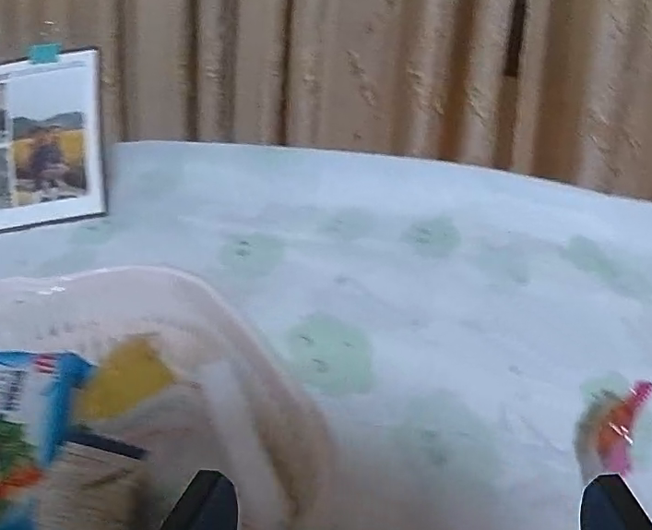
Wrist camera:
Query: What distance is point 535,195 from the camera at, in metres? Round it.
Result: 0.46 m
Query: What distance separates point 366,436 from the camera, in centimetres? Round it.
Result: 24 cm
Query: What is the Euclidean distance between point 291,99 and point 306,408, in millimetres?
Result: 714 mm
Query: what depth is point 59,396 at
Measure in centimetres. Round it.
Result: 17 cm
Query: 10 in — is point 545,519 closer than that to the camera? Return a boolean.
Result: true
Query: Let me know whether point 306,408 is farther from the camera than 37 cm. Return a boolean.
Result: false
